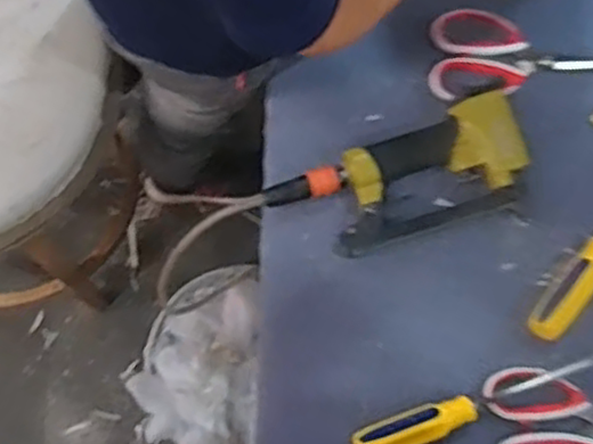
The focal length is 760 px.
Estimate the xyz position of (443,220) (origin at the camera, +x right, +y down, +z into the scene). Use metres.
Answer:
(0.147, -0.002, 0.787)

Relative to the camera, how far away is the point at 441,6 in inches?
34.29

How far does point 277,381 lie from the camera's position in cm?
74.8

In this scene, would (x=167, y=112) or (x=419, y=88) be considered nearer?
(x=419, y=88)

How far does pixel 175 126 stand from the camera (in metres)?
0.979

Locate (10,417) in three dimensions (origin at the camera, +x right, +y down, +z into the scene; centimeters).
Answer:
(-57.1, 39.2, 148.0)

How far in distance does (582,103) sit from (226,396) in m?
0.629

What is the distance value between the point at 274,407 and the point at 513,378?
23.0 centimetres

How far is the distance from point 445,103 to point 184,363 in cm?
57.0

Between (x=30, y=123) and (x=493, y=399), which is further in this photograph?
(x=30, y=123)

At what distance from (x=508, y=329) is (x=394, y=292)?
0.378ft

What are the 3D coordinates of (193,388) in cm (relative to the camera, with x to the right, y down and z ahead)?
(-15.5, 25.1, 113.0)

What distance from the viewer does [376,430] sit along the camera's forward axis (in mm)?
710

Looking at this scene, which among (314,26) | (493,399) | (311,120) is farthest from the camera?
(311,120)

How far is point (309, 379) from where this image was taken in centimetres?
74.3

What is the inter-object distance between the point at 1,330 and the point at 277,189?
3.181 ft

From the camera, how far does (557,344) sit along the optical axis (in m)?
0.762

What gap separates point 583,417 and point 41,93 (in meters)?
0.667

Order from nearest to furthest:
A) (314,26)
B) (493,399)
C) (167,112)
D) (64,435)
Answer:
(314,26) → (493,399) → (167,112) → (64,435)

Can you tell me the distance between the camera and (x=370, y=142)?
2.629 feet

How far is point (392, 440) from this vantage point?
2.326 ft

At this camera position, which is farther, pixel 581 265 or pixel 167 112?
pixel 167 112

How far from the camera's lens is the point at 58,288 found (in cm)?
124.1
